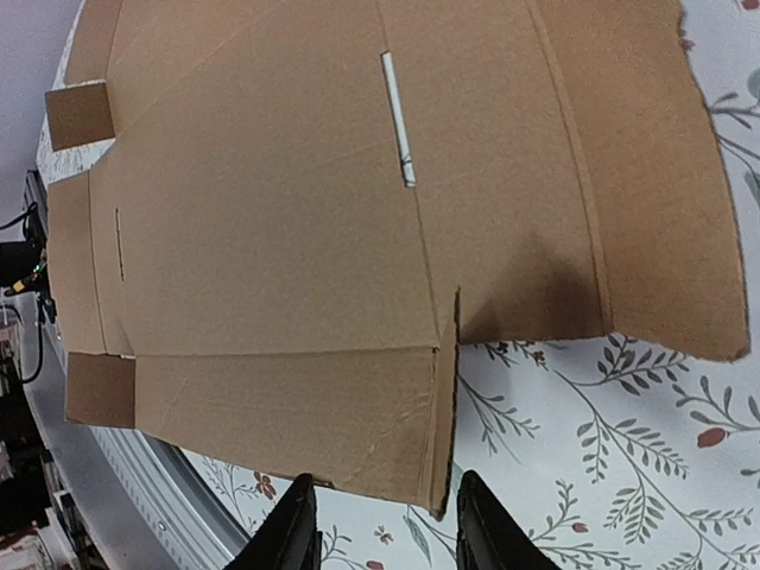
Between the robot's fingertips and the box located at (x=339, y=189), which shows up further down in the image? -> the robot's fingertips
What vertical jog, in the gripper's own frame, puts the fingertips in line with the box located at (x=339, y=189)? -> up 2.1 inches
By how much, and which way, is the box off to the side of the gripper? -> left 0.7 inches
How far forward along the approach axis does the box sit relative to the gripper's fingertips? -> about 4.1 inches
